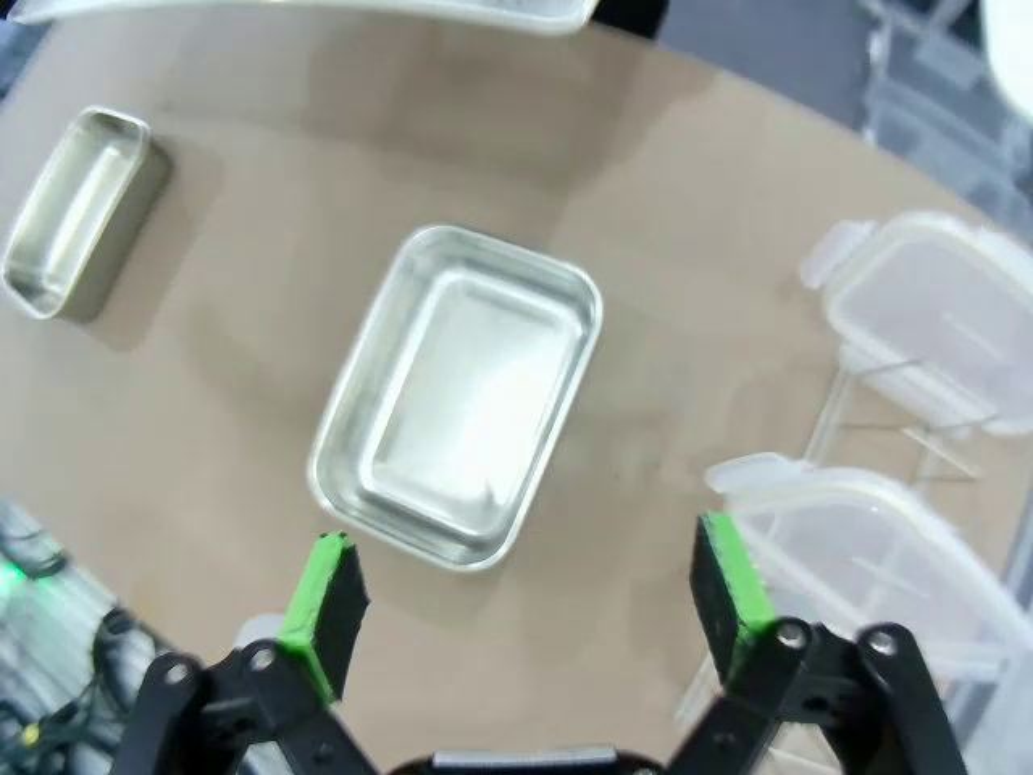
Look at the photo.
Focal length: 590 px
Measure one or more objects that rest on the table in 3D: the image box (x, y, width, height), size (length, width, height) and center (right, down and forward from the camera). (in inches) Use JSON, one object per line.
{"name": "rectangular metal container", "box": [308, 226, 294, 346], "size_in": [7.8, 5.3, 1.4], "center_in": [-1.5, 0.2, 14.4]}

